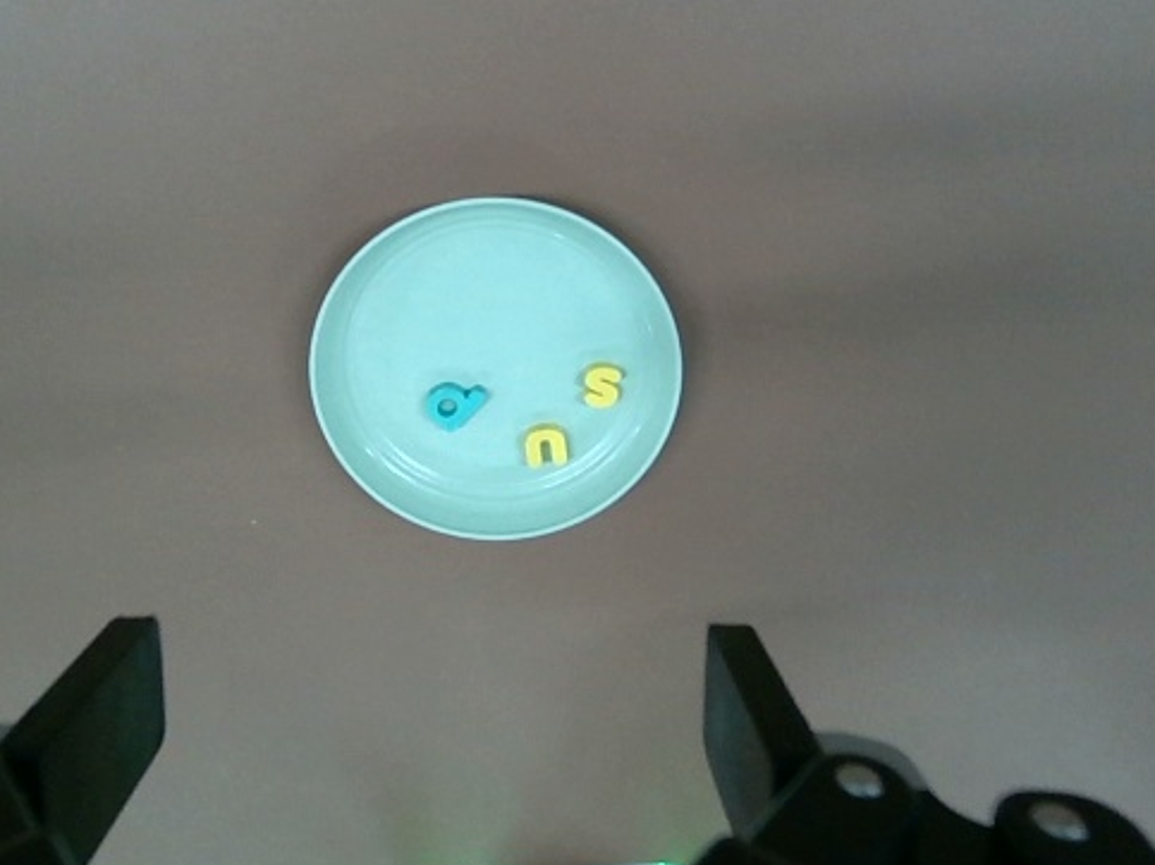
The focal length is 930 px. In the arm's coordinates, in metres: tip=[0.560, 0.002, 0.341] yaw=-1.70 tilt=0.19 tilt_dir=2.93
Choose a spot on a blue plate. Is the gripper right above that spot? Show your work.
Blue plate: at (493, 340)
Spot straight below the gripper: (485, 227)
Gap right in the image ≈ 0.003 m
Gap up in the image ≈ -0.065 m
Image right, in the arm's axes = (cos(yaw), sin(yaw)) = (cos(-1.70), sin(-1.70)) = (-0.129, -0.992)
Image up, in the arm's axes = (-sin(yaw), cos(yaw)) = (0.992, -0.129)
Move = gap right × image right + gap up × image up = 0.003 × (-0.129, -0.992) + (-0.065) × (0.992, -0.129) = (-0.065, 0.005) m
Target = tip + move = (0.560, 0.002) + (-0.065, 0.005) = (0.495, 0.007) m
Distance to move = √((-0.065)² + 0.005²) = 0.065 m
Lined up (within 0.02 m)? 0.065 ≥ 0.02, so no
